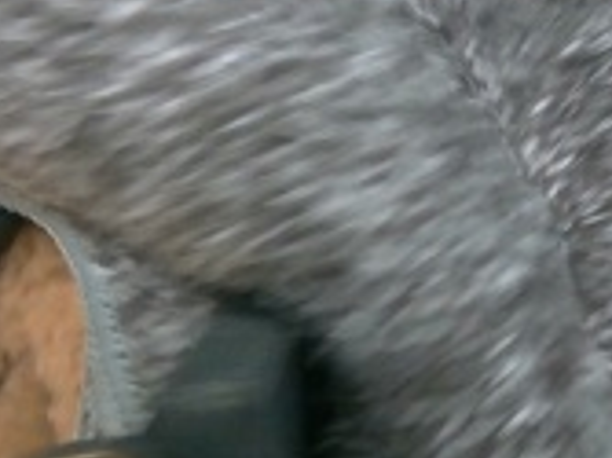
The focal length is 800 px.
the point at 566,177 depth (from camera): 3.9 inches
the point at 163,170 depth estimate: 3.4 inches
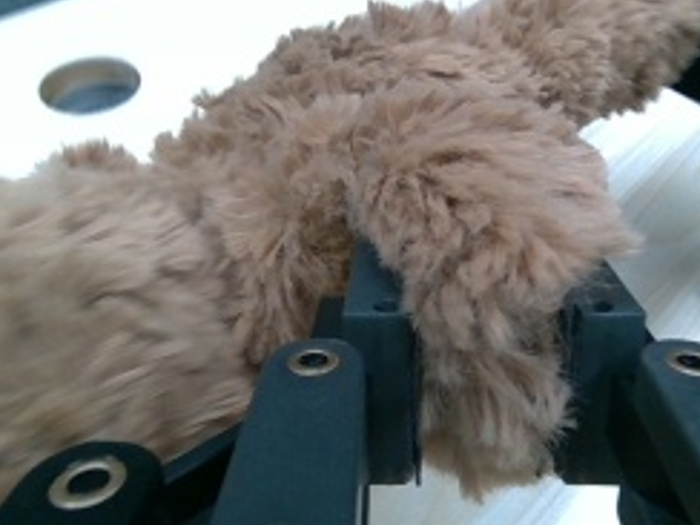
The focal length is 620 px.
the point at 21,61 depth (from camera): 13.5 inches
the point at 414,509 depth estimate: 8.1 inches
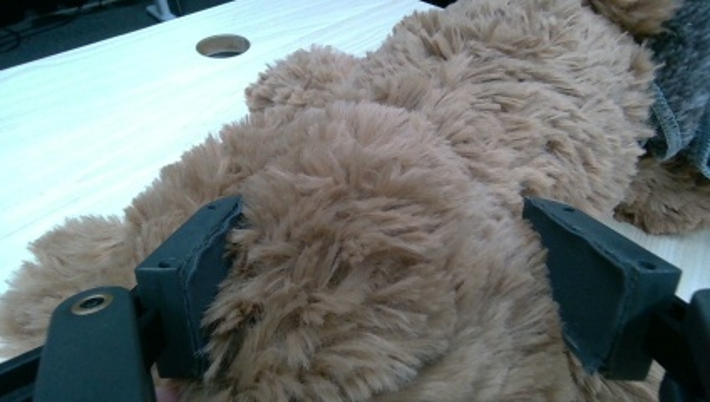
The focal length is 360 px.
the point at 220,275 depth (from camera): 3.0 inches
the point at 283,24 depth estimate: 15.0 inches
